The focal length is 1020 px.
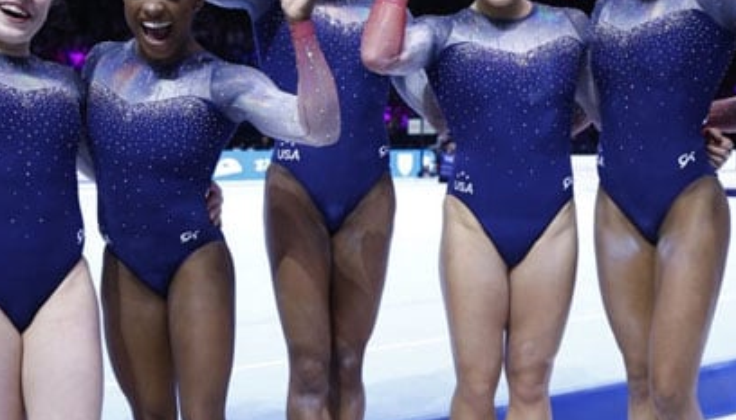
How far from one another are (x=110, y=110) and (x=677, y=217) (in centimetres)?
161

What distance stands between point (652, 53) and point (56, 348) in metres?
1.81

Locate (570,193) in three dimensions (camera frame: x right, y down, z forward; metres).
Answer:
(0.62, -0.05, 3.09)

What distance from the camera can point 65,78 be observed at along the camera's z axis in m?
2.64

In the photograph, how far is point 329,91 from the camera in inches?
102

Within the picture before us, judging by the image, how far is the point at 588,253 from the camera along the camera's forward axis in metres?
9.02

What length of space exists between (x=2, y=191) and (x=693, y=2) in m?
1.93

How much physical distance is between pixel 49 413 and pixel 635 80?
1841 millimetres

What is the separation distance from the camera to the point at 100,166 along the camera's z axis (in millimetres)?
2709

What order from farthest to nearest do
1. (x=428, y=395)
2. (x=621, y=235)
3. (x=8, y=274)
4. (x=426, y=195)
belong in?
(x=426, y=195), (x=428, y=395), (x=621, y=235), (x=8, y=274)

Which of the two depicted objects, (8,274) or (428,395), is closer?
(8,274)

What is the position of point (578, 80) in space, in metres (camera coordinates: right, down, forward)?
(0.64, -0.40, 3.12)

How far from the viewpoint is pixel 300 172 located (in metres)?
3.15

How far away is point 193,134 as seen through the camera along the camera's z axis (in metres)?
2.67

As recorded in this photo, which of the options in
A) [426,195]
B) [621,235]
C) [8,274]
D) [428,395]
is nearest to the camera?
[8,274]

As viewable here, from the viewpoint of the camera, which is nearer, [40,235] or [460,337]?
[40,235]

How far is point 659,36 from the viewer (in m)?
2.91

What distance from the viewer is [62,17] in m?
2.87

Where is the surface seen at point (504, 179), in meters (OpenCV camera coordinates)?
(0.41, -0.09, 3.04)

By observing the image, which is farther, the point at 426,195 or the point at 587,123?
the point at 426,195

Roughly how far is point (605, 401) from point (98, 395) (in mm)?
2456

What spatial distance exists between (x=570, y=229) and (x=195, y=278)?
1.15 metres

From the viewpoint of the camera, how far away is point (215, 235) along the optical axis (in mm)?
2773
